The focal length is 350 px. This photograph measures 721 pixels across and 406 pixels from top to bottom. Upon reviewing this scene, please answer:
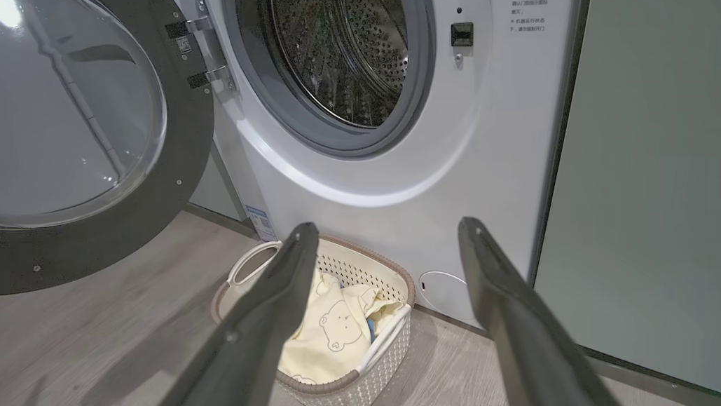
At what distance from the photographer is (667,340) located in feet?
1.217

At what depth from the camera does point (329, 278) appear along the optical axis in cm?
62.9

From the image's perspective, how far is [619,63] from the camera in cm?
25.0

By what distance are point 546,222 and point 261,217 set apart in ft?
1.940

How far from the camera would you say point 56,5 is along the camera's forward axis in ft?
1.316

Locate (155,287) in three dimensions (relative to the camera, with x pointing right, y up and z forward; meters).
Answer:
(-0.486, -0.199, 0.853)

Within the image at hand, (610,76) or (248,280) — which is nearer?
(610,76)

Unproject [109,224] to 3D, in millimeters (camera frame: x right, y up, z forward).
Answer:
(-341, -29, 489)

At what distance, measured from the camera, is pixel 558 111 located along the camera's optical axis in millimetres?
301

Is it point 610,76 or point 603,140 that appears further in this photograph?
point 603,140

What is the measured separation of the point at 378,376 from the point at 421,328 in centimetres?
16.0

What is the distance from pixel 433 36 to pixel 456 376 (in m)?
0.495

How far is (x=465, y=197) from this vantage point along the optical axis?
1.373 ft

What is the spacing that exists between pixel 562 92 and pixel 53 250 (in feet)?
2.007

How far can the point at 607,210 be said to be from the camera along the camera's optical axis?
0.325 m

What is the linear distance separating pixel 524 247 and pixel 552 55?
0.232 meters

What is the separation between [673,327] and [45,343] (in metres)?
1.127

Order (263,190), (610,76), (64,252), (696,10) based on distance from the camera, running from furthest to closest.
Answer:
1. (263,190)
2. (64,252)
3. (610,76)
4. (696,10)

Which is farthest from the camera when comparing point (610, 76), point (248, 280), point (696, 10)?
point (248, 280)

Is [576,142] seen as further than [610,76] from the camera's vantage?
Yes

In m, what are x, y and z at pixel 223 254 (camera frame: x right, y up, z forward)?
(-0.344, -0.131, 0.902)

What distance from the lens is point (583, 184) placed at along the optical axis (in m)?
0.324

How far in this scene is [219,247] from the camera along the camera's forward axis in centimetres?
93.5
